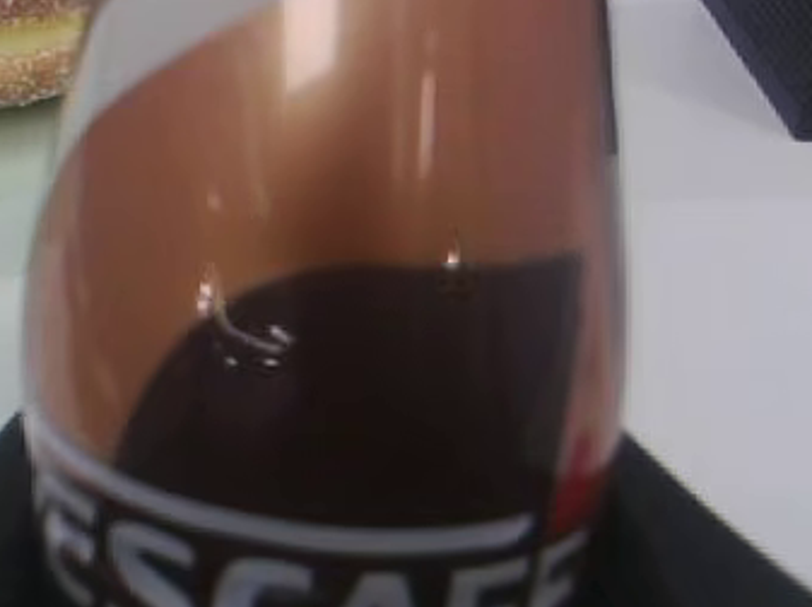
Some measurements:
**Question:** Based on the hand-eye camera, up or down to aim at the bottle seen at (338, 251)?
**Answer:** up

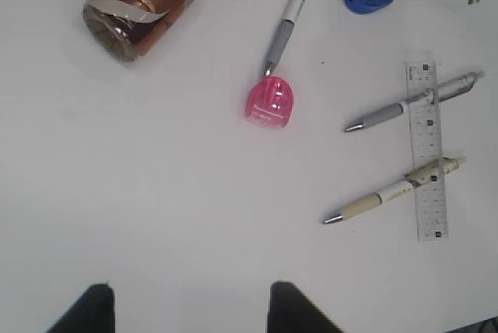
**Question:** Based on the hand-eye camera, up or down to aim at the coffee seen at (144, 10)?
**Answer:** up

